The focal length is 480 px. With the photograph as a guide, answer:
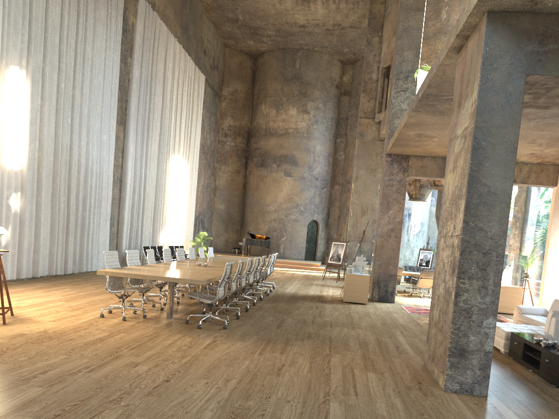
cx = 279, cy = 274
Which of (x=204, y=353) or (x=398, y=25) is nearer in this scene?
(x=204, y=353)

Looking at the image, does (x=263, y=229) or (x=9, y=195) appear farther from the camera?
(x=263, y=229)

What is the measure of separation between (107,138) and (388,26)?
11.7m

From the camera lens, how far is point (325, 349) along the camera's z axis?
6.48 m

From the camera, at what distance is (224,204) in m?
27.1

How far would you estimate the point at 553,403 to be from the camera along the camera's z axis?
16.2ft

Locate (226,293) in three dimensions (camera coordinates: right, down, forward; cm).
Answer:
(-85, 31, 766)

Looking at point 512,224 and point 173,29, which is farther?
point 173,29

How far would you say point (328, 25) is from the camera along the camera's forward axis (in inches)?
887

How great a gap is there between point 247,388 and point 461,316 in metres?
2.31

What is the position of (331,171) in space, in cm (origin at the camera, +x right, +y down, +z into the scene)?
(297, -586, 2736)

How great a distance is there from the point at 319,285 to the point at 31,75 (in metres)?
9.99

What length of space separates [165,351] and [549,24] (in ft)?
17.4

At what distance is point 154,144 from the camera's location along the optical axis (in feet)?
56.2

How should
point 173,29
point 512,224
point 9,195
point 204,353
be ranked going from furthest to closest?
point 173,29 > point 512,224 > point 9,195 > point 204,353

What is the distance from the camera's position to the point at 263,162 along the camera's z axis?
26468 mm

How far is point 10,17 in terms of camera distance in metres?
9.40

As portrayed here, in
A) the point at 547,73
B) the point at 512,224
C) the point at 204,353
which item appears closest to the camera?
the point at 547,73

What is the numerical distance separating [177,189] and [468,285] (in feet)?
54.6

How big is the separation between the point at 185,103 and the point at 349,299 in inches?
498

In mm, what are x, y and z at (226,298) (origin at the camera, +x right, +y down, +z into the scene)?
(-915, 424, 8337)

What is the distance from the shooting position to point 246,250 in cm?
2536

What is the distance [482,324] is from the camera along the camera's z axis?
4930 millimetres
